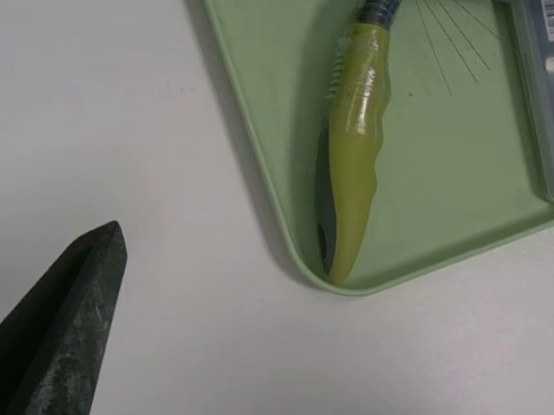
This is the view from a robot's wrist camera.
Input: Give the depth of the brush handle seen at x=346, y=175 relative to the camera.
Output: 27.0 centimetres from the camera.
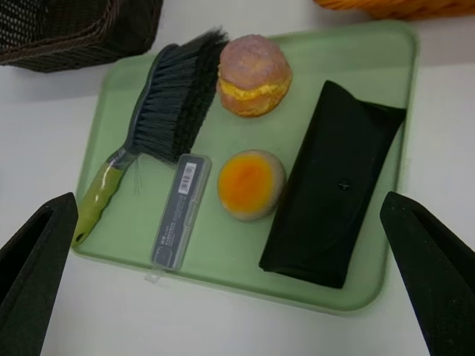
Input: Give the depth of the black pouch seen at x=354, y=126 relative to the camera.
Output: 33.0 centimetres from the camera.
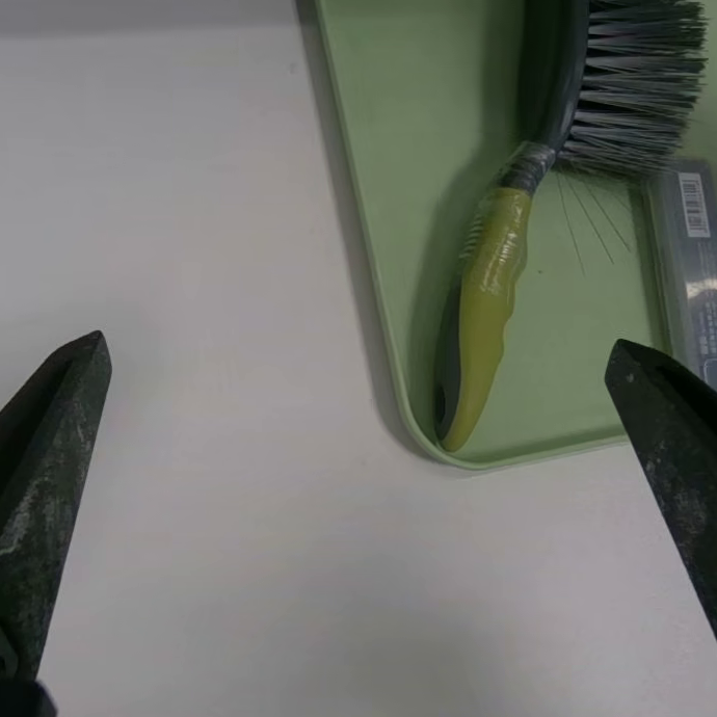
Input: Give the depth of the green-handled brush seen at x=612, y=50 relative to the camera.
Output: 30.2 centimetres from the camera.
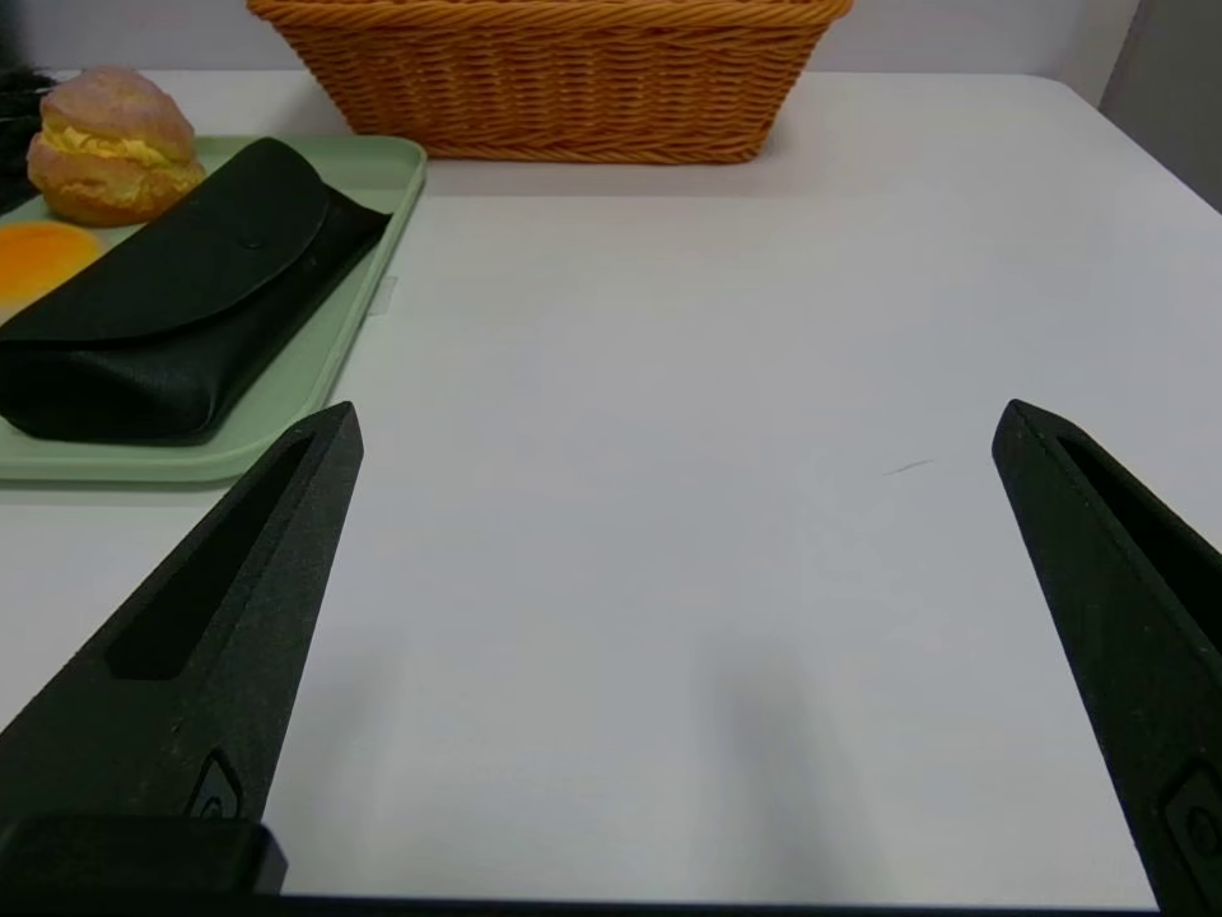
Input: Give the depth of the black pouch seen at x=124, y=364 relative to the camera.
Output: 26.0 centimetres from the camera.
